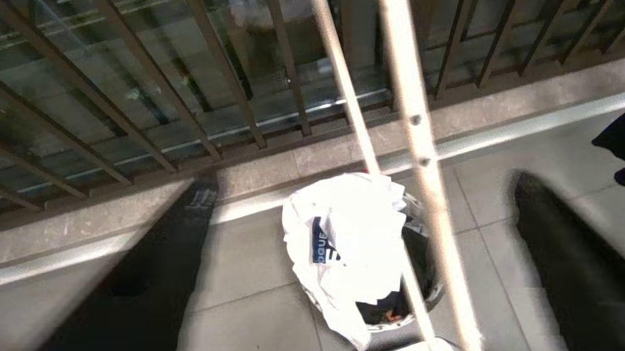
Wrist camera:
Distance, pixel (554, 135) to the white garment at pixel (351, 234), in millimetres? about 952 millimetres
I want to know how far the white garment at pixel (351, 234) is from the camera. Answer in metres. about 0.974 metres
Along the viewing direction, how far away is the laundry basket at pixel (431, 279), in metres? about 1.000 metres
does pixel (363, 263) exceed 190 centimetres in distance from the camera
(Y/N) N
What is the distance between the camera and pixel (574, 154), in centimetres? about 141.7 centimetres
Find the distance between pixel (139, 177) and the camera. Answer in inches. about 46.6 inches
